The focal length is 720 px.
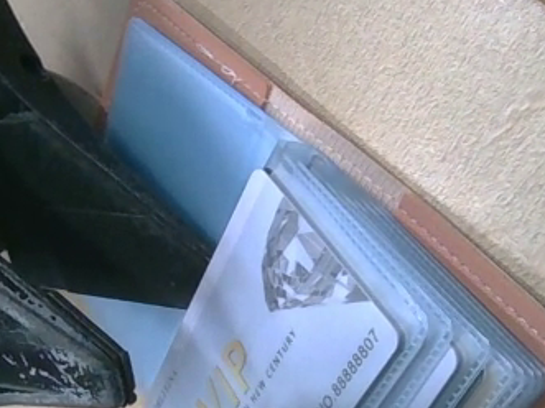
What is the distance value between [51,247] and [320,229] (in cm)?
9.0

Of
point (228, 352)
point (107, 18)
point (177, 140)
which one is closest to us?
point (228, 352)

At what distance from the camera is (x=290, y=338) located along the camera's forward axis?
15.1cm

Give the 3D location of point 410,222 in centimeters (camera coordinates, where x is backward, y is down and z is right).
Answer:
(-14.9, 0.4, 2.9)

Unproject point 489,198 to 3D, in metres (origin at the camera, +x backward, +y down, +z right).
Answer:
(-0.139, -0.001, 0.042)

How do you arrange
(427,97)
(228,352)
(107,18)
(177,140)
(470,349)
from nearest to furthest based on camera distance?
(470,349) → (427,97) → (228,352) → (177,140) → (107,18)

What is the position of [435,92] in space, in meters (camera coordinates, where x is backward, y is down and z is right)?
(-0.146, -0.022, 0.032)

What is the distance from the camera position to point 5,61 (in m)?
0.192

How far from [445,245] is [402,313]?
2.1cm

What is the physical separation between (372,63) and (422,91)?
0.014 meters

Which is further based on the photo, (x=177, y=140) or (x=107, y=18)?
(x=107, y=18)

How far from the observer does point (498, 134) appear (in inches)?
5.41

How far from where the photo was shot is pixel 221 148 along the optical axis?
178mm

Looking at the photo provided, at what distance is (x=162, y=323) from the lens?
19.6 cm

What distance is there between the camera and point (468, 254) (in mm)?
141

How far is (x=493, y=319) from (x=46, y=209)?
121 millimetres

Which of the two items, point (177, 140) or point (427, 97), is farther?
point (177, 140)

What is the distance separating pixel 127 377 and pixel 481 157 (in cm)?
8.4

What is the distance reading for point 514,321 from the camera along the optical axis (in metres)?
0.131

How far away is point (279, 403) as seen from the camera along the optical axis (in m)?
0.153

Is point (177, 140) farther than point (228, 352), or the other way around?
point (177, 140)

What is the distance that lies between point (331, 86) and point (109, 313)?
0.101 m

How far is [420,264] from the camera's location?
0.455 ft
